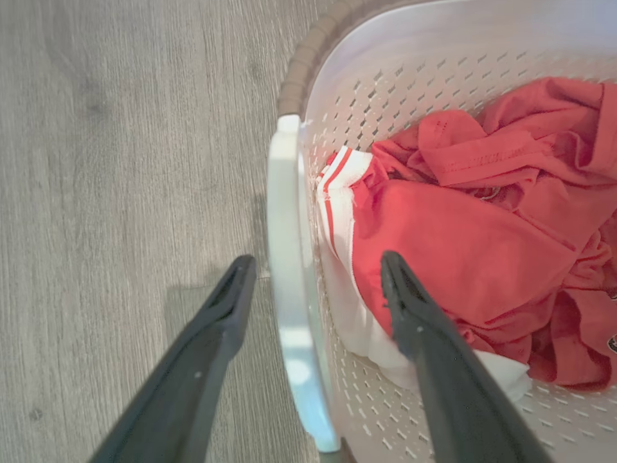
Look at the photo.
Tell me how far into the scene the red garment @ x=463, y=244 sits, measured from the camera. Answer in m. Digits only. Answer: 0.208
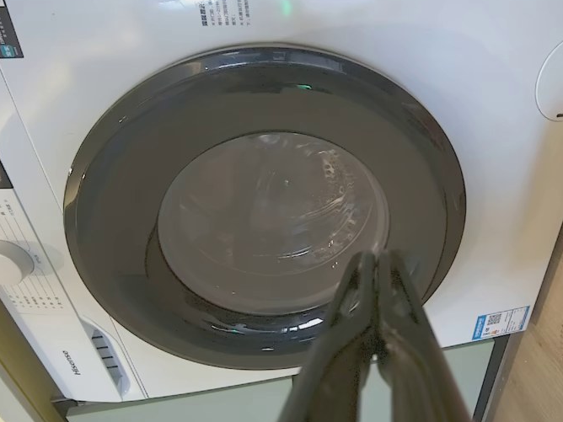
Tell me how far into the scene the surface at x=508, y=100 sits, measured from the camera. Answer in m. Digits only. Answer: 0.480
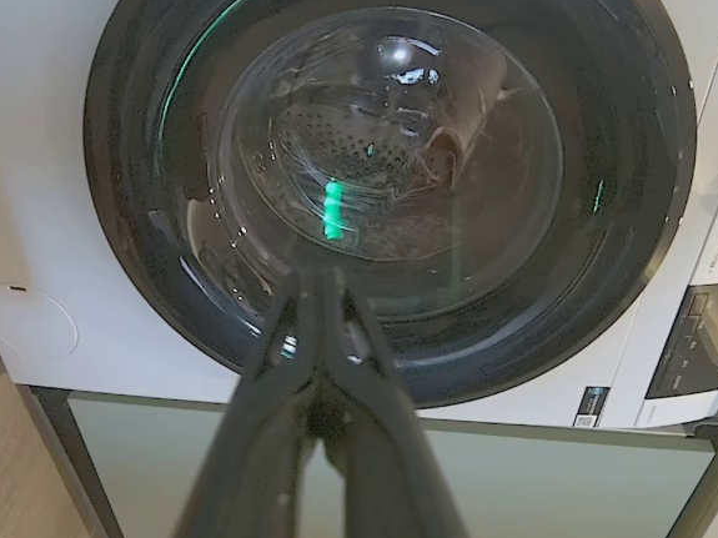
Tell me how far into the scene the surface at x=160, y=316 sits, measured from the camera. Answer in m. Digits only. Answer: 0.586
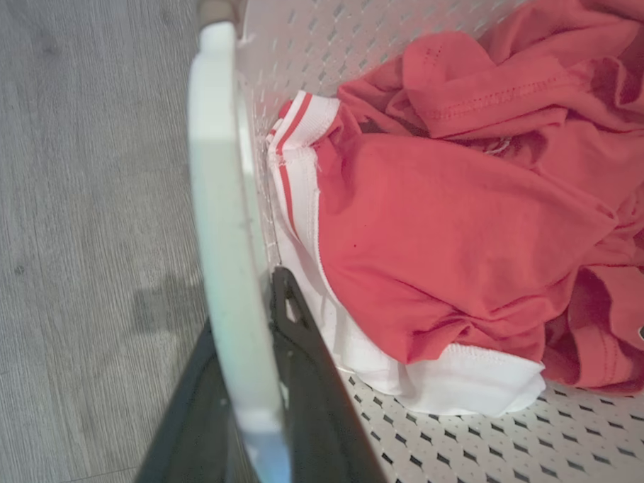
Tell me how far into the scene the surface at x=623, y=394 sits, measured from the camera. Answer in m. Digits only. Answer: 0.194
